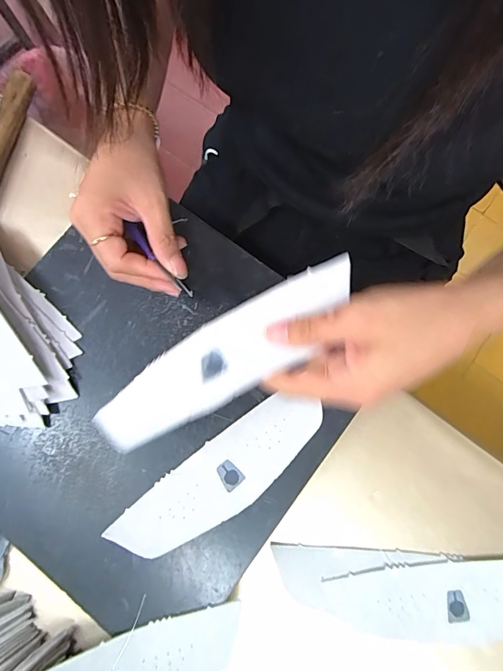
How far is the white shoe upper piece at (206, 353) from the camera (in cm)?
25.2
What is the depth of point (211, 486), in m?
0.309
